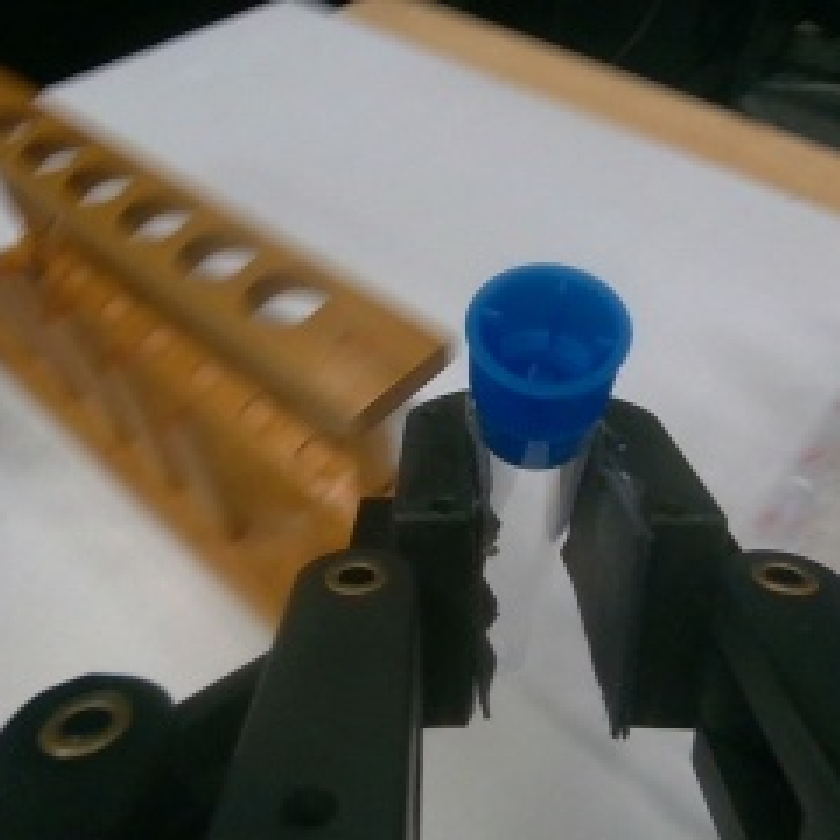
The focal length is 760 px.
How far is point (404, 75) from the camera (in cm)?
48.5
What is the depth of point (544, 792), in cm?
20.4
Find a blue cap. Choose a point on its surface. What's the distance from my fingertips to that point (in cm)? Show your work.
Where the fingertips would meet: at (510, 463), depth ≈ 11.2 cm
Blue cap: at (547, 316), depth ≈ 7.7 cm
Forward = object depth - fingertip depth = 7.7 - 11.2 = -3.5 cm
Right of the fingertips ≈ 0.1 cm
Down from the fingertips ≈ -1.7 cm
Distance = sqrt(forward^2 + right^2 + down^2) = sqrt((-3.5)^2 + 0.1^2 + (-1.7)^2) = 3.9 cm
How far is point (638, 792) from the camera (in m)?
0.204
